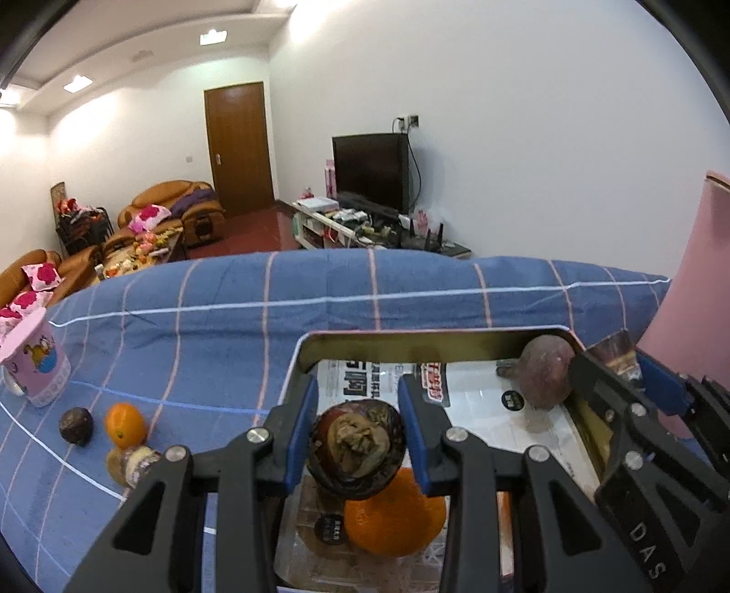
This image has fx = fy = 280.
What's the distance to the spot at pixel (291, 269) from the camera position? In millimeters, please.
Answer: 234 millimeters
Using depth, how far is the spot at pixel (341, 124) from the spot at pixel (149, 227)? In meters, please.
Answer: 2.336 meters
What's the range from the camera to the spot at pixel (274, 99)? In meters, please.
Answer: 3.006 meters
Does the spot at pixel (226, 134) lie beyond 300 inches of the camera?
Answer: No
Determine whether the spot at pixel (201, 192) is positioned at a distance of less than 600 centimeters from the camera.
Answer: Yes
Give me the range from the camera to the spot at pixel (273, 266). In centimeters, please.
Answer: 23.7 centimeters
